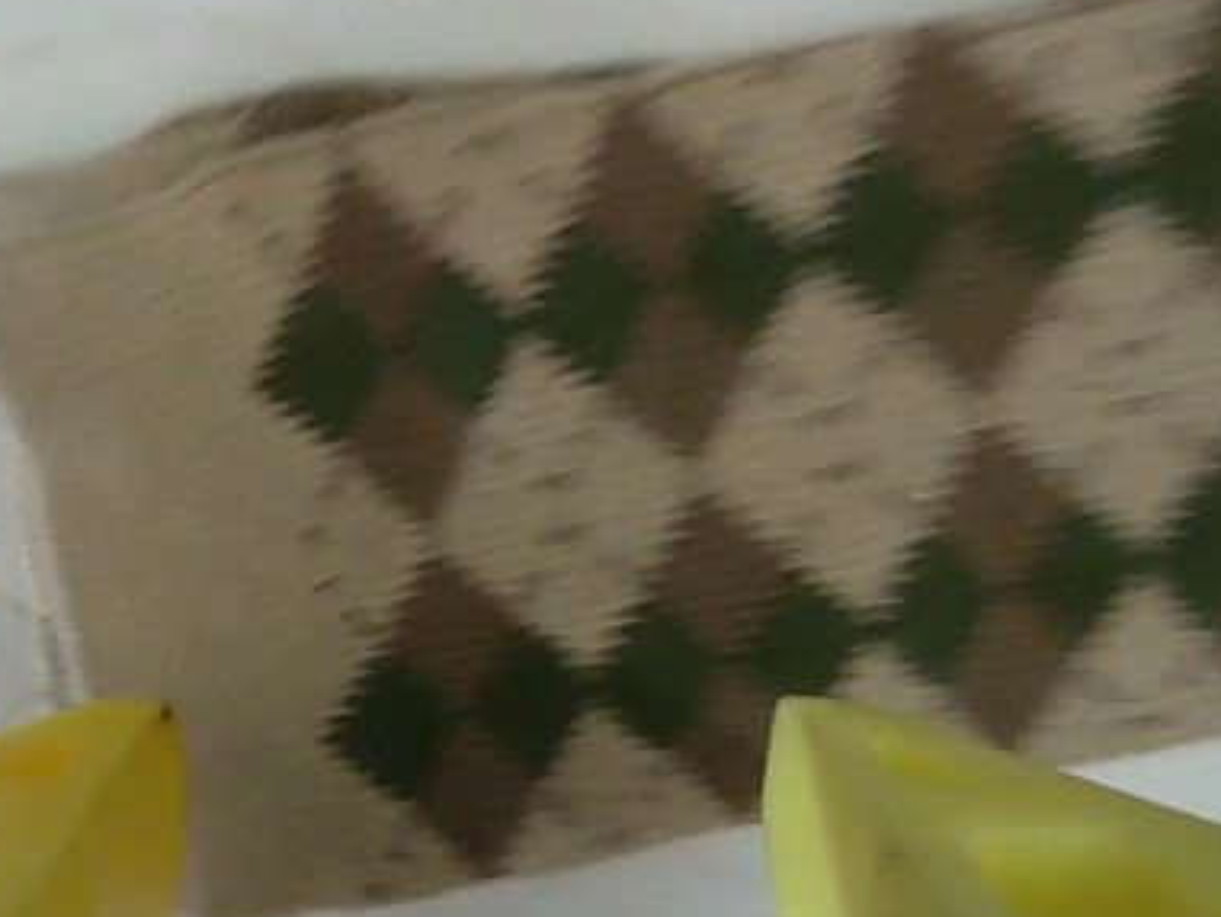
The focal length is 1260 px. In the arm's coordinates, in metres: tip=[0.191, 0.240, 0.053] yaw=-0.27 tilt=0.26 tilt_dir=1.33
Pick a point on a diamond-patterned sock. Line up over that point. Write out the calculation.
Diamond-patterned sock: pixel (822, 412)
Spot straight below the gripper: (480, 584)
Error right in the image: about 0.034 m
Error up in the image: about 0.018 m
Image right, in the arm's axes = (cos(yaw), sin(yaw)) = (cos(-0.27), sin(-0.27)) = (0.964, -0.267)
Image up, in the arm's axes = (-sin(yaw), cos(yaw)) = (0.267, 0.964)
Move = error right * image right + error up * image up = 0.034 * (0.964, -0.267) + 0.018 * (0.267, 0.964) = (0.038, 0.008) m
Goal = tip + move = (0.191, 0.240) + (0.038, 0.008) = (0.229, 0.248) m
Length of the move = sqrt(0.038^2 + 0.008^2) = 0.039 m
Lined up before the move (within 0.02 m)? 0.039 >= 0.02, so no
